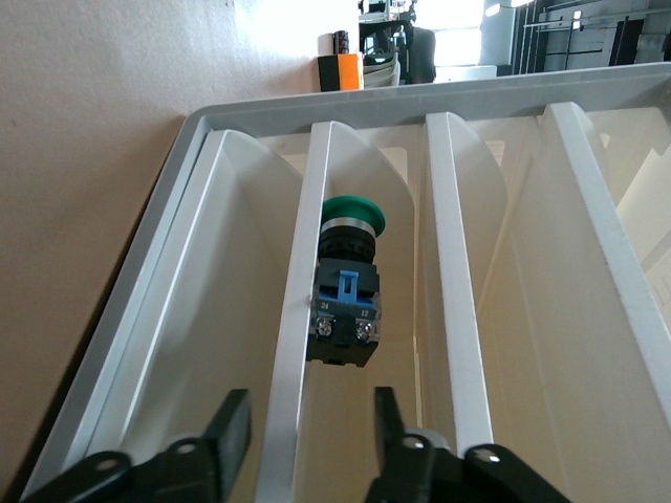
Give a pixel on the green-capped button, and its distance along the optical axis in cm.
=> (346, 283), 17.7 centimetres
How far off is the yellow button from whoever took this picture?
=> I can't tell, because I don't see any yellow button.
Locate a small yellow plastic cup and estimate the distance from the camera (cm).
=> The camera can't see the small yellow plastic cup from here.
